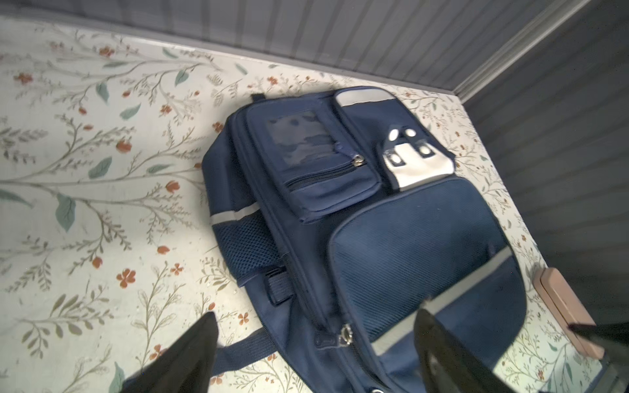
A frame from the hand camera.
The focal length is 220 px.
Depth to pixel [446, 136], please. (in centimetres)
The depth is 57.8 centimetres.
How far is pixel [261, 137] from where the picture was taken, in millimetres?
Estimated at 250 millimetres.
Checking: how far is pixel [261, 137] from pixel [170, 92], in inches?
Approximately 7.4 inches.
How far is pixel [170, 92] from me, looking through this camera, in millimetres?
That's 326 millimetres.
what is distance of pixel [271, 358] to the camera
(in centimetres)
25.4 centimetres or so.
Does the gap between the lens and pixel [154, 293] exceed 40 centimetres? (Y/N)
N
